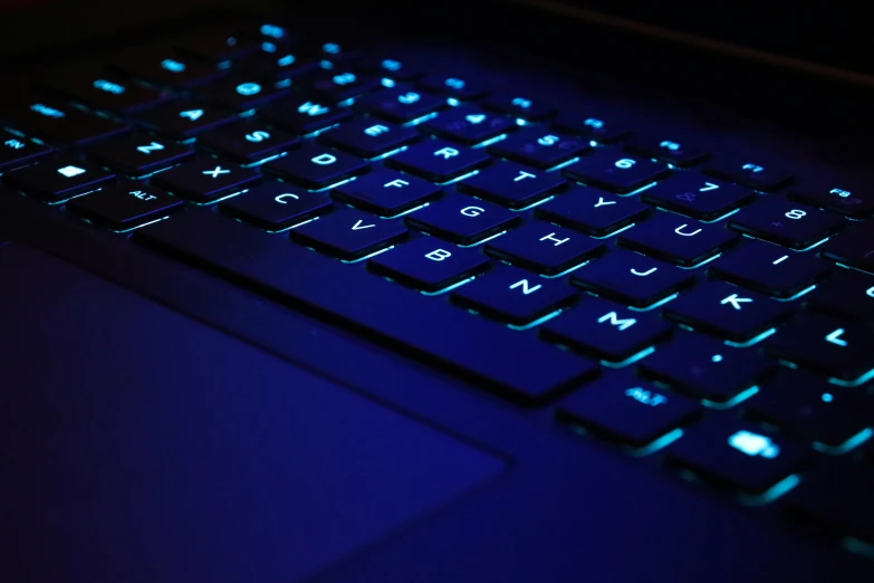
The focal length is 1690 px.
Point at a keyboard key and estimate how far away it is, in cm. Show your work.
Position in the image: (378, 309)
Edges: (147, 226), (579, 383)
Apparent size = sqrt((579 - 147)**2 + (383 - 226)**2) = 460 px
Actual size ~ 8.0 cm
Distance from the camera = focal length * actual size / apparent size = 1690 * 8.0 / 460 = 29.4 cm
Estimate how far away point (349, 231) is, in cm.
31.9
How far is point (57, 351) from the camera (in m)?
0.287
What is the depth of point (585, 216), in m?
0.322
